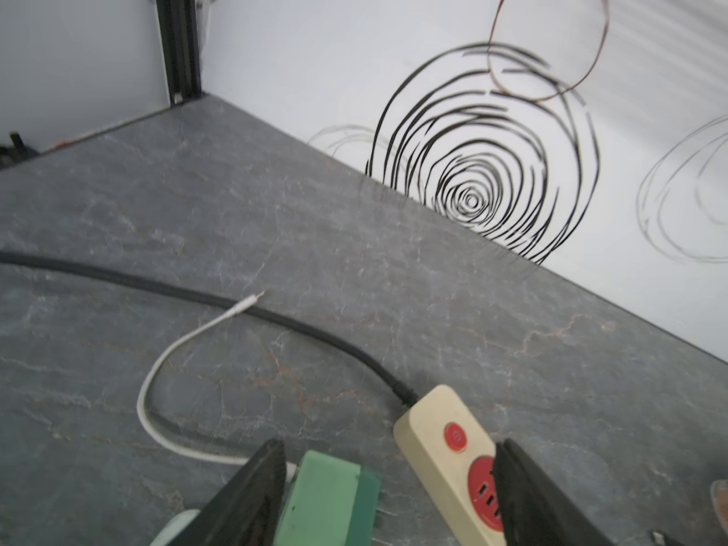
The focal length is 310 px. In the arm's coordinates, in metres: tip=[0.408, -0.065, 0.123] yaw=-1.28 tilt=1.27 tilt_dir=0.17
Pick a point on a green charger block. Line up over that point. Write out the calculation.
Green charger block: at (329, 513)
Going straight down, the gripper lands at: (324, 507)
Offset right in the picture ~ 0.003 m
Offset up in the picture ~ -0.002 m
Picture right, in the arm's axes = (cos(yaw), sin(yaw)) = (cos(-1.28), sin(-1.28)) = (0.287, -0.958)
Picture up, in the arm's axes = (-sin(yaw), cos(yaw)) = (0.958, 0.287)
Move = offset right * picture right + offset up * picture up = 0.003 * (0.287, -0.958) + (-0.002) * (0.958, 0.287) = (-0.001, -0.003) m
Goal = tip + move = (0.408, -0.065) + (-0.001, -0.003) = (0.407, -0.068) m
Length of the move = sqrt((-0.001)**2 + (-0.003)**2) = 0.003 m
Lined up to begin with (within 0.02 m)? 0.003 < 0.02, so yes
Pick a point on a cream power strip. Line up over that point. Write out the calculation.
Cream power strip: at (444, 442)
Going straight down, the gripper lands at: (324, 507)
Offset right in the picture ~ 0.071 m
Offset up in the picture ~ 0.036 m
Picture right, in the arm's axes = (cos(yaw), sin(yaw)) = (cos(-1.28), sin(-1.28)) = (0.287, -0.958)
Picture up, in the arm's axes = (-sin(yaw), cos(yaw)) = (0.958, 0.287)
Move = offset right * picture right + offset up * picture up = 0.071 * (0.287, -0.958) + 0.036 * (0.958, 0.287) = (0.055, -0.058) m
Goal = tip + move = (0.408, -0.065) + (0.055, -0.058) = (0.463, -0.123) m
Length of the move = sqrt(0.055**2 + (-0.058)**2) = 0.080 m
Lined up to begin with (within 0.02 m)? 0.080 >= 0.02, so no
